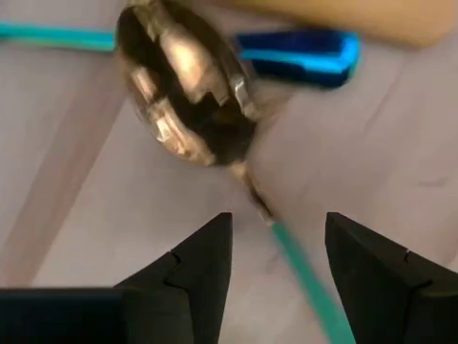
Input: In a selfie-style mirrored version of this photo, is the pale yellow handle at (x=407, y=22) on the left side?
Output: yes
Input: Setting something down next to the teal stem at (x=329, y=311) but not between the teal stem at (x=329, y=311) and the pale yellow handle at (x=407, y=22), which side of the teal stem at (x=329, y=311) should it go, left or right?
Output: left
